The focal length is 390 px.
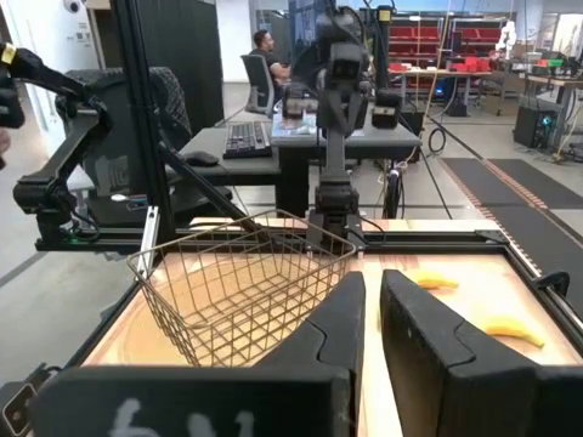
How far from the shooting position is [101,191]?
1926 millimetres

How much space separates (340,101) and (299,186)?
665mm

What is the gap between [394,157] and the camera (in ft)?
3.967

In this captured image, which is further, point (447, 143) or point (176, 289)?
point (447, 143)

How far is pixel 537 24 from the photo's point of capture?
4.658 metres

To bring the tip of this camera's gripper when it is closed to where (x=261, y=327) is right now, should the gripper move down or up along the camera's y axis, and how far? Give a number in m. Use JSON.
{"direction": "down", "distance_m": 0.153}

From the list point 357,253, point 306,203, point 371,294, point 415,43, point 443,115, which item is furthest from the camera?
point 443,115

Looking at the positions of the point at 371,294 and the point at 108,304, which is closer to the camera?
the point at 371,294

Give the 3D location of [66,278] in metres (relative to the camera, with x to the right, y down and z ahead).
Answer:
(-1.326, 0.358, 2.477)

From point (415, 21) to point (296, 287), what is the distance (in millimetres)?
5249

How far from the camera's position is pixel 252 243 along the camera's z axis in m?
0.886

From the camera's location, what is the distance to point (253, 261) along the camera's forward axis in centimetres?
83.0

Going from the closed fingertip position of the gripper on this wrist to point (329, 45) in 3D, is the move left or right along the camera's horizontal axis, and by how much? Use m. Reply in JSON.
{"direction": "right", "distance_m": 0.039}

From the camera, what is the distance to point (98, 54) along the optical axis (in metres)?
4.252

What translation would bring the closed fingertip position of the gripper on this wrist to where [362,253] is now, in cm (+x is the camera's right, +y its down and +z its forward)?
(13.2, 5.5, 72.8)

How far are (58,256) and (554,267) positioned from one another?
3204 millimetres

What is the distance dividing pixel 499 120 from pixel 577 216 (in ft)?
12.203

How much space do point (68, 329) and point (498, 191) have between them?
3.534 m

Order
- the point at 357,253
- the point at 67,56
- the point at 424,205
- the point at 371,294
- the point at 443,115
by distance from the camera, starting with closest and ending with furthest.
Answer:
the point at 371,294
the point at 357,253
the point at 424,205
the point at 67,56
the point at 443,115

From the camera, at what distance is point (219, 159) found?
4.219 feet

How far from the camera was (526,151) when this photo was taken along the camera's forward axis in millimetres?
4798

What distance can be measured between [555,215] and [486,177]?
3.239 ft

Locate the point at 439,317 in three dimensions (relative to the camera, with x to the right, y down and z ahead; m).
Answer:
(0.029, 0.020, 0.075)

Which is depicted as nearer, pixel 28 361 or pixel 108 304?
pixel 28 361

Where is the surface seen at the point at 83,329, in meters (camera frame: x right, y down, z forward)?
(-1.007, 0.543, 2.025)

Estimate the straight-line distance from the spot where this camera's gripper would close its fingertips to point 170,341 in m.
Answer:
0.573

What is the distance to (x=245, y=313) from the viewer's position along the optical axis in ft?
2.199
